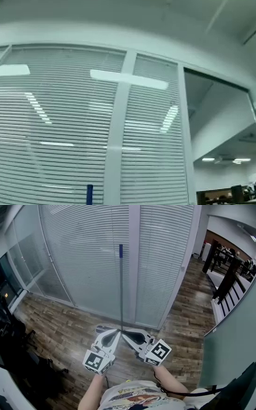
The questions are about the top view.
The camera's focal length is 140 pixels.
How far is point (95, 179) from where the picture was taken (feet)?

~2.4 feet

How far is point (127, 201) from where the picture was taken (feet)?

~2.2 feet

How far is point (208, 83) from where the picture was taken (feet)?

~9.6 feet

How far is point (226, 41) from where the picture was taken (feet)?

~6.4 feet

